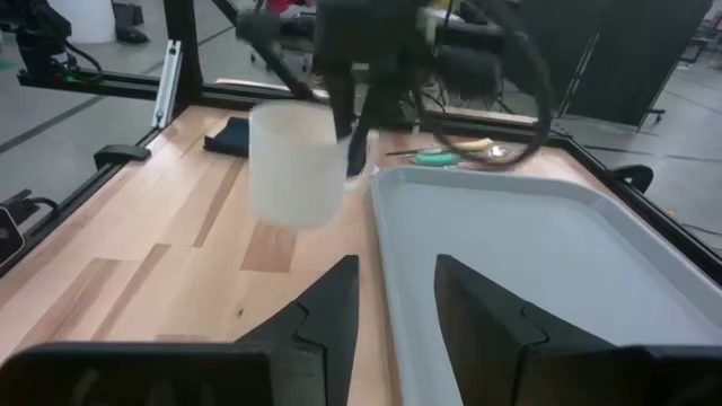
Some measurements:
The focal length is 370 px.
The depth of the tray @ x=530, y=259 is 16.1 inches.
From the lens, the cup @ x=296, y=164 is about 11.1 inches away.
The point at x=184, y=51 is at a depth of 23.7 inches.
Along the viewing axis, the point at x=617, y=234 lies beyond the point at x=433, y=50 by 9.1 inches.
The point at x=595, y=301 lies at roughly 14.4 inches from the camera.
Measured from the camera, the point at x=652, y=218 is 20.5 inches away.
